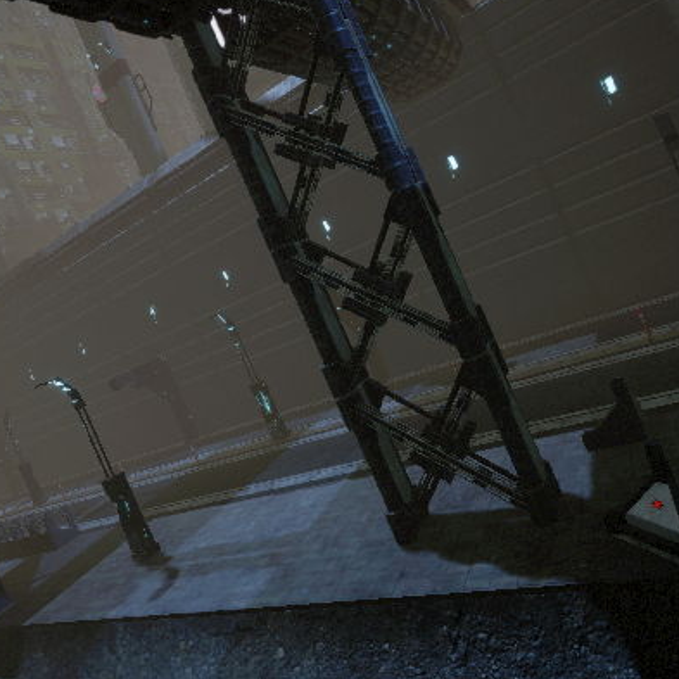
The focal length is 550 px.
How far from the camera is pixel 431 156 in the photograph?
70.4 ft

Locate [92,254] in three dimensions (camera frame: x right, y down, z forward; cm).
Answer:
(-1404, -484, 3024)

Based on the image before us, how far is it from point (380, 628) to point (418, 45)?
1488 cm

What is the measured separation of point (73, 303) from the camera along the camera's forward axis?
31977 mm

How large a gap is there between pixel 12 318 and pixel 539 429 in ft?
111

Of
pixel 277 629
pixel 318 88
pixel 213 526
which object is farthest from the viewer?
pixel 318 88

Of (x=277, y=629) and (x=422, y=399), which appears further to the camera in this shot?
(x=422, y=399)

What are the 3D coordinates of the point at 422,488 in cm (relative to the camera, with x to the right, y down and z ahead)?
(159, 288, 1129)

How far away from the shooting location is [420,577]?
31.7 feet

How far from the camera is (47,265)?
33050 millimetres

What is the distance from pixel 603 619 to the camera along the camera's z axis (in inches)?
308

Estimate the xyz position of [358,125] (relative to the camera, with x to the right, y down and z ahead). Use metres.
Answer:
(0.73, -8.80, 22.02)

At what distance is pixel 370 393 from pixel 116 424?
26972 millimetres

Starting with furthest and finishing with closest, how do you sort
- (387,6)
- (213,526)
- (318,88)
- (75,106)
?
(75,106) → (318,88) → (213,526) → (387,6)

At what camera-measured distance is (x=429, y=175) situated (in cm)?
2169

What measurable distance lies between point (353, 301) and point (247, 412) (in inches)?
799

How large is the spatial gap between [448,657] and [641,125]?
1731 centimetres

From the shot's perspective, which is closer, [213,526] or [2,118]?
[213,526]

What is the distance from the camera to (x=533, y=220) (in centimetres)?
2068

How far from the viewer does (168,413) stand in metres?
31.5

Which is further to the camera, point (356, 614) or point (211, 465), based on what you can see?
point (211, 465)

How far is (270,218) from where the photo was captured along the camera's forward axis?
32.6ft

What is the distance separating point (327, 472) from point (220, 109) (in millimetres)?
10683
